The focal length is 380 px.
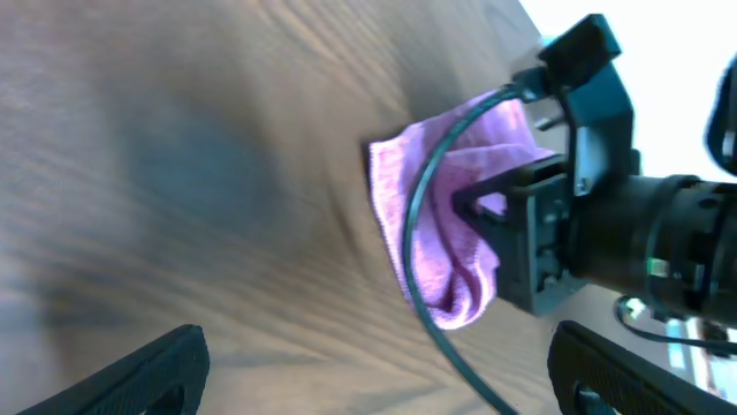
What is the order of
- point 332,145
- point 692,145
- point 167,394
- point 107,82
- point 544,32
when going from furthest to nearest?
point 692,145 > point 544,32 > point 332,145 > point 107,82 > point 167,394

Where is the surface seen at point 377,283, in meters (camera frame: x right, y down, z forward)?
(0.004, 0.050, 0.253)

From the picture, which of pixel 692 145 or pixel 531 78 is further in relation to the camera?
pixel 692 145

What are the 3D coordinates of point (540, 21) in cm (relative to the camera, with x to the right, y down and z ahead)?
(26.4, -29.2, 57.8)

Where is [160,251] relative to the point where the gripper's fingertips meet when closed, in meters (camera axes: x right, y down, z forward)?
(-0.094, -0.014, 0.071)

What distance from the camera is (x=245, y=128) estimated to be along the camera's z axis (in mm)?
205

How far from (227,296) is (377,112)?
0.169m

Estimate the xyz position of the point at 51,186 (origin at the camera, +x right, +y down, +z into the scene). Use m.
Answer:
(-0.125, -0.009, 0.144)

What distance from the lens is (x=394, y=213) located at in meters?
0.265

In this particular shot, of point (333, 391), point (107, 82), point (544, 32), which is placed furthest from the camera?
point (544, 32)

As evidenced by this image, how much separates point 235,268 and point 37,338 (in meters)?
0.077

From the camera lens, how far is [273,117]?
0.219m

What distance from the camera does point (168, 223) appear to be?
17.1 cm

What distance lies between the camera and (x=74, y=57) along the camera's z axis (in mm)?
156

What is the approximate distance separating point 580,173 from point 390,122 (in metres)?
0.149

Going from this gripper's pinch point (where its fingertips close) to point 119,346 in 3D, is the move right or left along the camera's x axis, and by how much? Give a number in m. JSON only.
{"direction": "left", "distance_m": 0.102}

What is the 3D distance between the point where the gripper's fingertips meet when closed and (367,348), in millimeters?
154

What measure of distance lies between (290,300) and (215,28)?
0.155 m

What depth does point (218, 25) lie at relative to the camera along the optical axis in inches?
8.02

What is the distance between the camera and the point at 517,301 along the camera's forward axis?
0.188 m

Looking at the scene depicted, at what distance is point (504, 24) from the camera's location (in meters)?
0.479

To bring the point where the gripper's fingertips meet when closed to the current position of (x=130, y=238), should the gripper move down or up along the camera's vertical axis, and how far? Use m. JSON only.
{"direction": "up", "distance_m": 0.021}

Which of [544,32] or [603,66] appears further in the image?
[544,32]

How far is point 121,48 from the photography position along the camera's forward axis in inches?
6.65

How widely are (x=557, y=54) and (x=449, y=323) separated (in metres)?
0.182

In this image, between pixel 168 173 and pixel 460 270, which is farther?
pixel 460 270

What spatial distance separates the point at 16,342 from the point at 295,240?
4.77 inches
